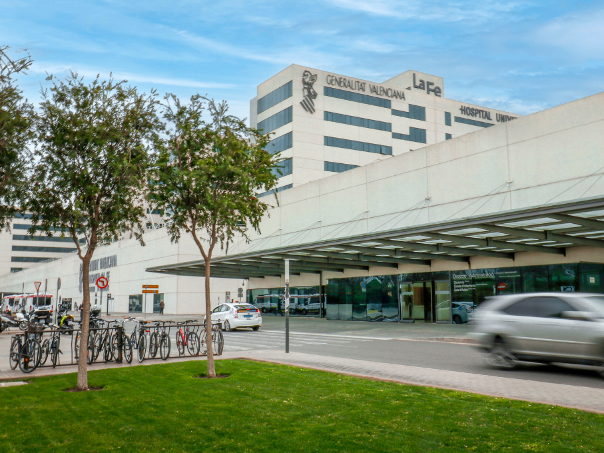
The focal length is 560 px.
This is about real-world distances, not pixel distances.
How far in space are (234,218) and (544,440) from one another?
8.37 m

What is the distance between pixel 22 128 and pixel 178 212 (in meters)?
3.73

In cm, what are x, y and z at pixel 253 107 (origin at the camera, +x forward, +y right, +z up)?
(7057, -604, 1486)

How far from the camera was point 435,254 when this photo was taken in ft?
104

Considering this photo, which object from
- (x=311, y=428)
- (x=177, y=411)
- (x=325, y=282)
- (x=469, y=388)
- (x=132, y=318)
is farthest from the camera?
(x=325, y=282)

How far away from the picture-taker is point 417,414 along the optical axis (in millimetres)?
7511

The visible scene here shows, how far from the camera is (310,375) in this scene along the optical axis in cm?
1168

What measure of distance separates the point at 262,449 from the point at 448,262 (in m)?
29.2

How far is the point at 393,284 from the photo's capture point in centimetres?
3693

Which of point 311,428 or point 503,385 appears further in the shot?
point 503,385

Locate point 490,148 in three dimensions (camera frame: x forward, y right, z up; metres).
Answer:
(29.68, 10.09, 4.19)

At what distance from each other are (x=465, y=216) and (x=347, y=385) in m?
22.3

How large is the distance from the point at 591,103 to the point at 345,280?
21.2 metres

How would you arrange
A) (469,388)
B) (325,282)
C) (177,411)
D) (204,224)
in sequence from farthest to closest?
(325,282)
(204,224)
(469,388)
(177,411)

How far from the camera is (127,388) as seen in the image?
34.3 ft

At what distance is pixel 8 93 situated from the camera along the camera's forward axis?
9.89m

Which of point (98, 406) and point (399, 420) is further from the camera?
point (98, 406)

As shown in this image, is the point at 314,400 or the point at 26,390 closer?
the point at 314,400

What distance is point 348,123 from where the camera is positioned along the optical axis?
2487 inches

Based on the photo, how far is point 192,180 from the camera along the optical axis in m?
12.0

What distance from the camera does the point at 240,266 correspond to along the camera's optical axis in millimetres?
47890

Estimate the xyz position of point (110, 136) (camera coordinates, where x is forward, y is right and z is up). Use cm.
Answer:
(1068, -358, 169)

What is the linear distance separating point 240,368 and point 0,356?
31.0 feet
